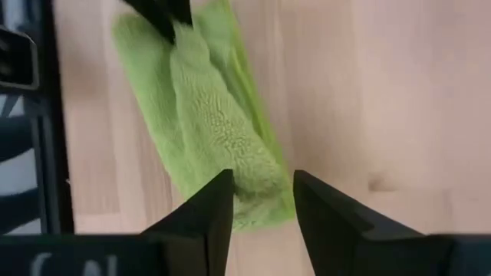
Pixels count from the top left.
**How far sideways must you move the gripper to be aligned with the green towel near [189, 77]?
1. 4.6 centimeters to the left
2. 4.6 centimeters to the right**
1

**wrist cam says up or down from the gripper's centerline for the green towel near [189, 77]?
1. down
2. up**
2

